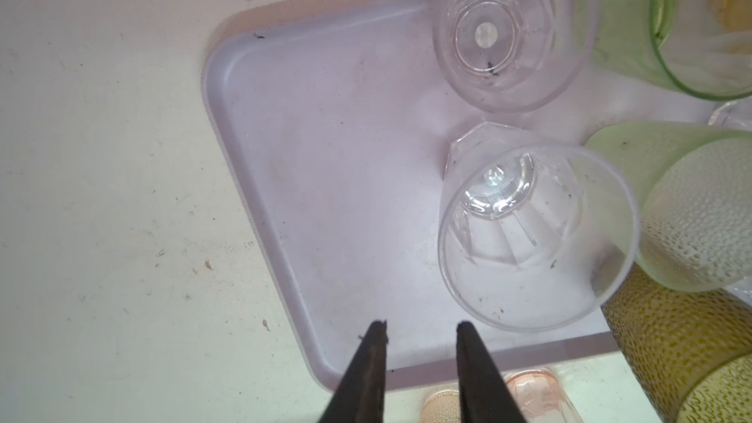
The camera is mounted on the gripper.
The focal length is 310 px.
Distance from the claw tips to the tray located at (337, 110) is estimated at 0.144 metres.
The horizontal offset in the image from the tool tip to the amber tumbler located at (739, 387) is 0.140 metres to the right.
Viewed through the wrist-mounted camera, the amber tumbler located at (739, 387) is displaced vertically from the gripper's boresight by 0.053 metres down.
